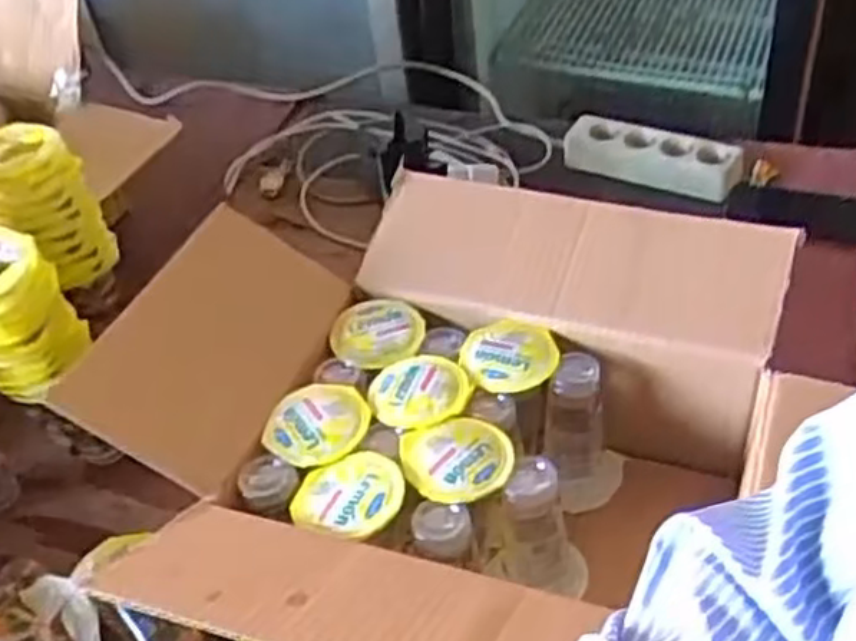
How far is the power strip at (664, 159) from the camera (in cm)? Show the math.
Opposite edges: (563, 140), (741, 179)
Actual span: about 21.2 cm
Span in pixels = sqrt((741 - 563)^2 + (179 - 140)^2) = 182 px
Focal length: about 970 px
Depth = focal length * actual span / span in pixels = 970 * 21.2 / 182 = 113.0 cm
